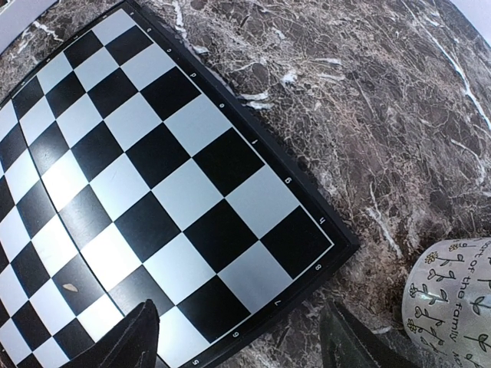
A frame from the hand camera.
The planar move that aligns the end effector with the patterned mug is 120 mm to the right and 16 mm down.
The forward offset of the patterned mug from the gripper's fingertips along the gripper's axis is 11 mm.
